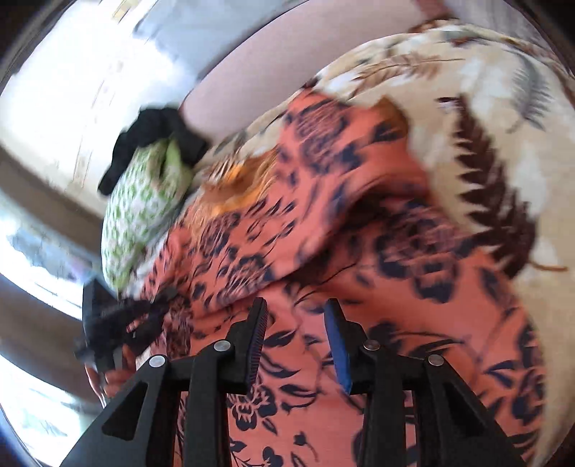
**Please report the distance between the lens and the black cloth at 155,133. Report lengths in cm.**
The depth is 47.4 cm.

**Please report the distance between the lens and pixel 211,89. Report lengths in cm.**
The depth is 40.3 cm.

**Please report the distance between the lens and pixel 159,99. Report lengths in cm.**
The depth is 55.3 cm.

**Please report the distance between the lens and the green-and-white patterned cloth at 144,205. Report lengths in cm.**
The depth is 44.4 cm.

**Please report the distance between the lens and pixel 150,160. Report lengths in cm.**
The depth is 44.6 cm.

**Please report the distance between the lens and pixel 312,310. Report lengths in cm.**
The depth is 15.3 cm.

